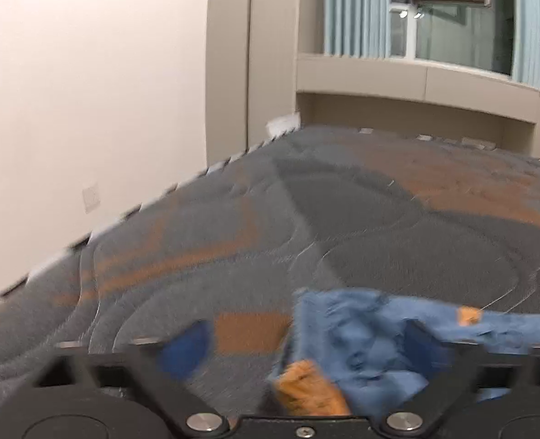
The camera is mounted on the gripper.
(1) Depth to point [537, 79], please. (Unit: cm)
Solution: 160.8 cm
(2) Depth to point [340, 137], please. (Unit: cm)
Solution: 107.9 cm
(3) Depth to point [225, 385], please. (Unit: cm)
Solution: 17.6 cm
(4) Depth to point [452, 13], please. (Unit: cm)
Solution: 199.7 cm
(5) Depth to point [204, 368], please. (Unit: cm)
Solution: 18.8 cm
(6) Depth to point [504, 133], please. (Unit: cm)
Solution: 177.3 cm
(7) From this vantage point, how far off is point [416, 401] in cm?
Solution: 6.1 cm
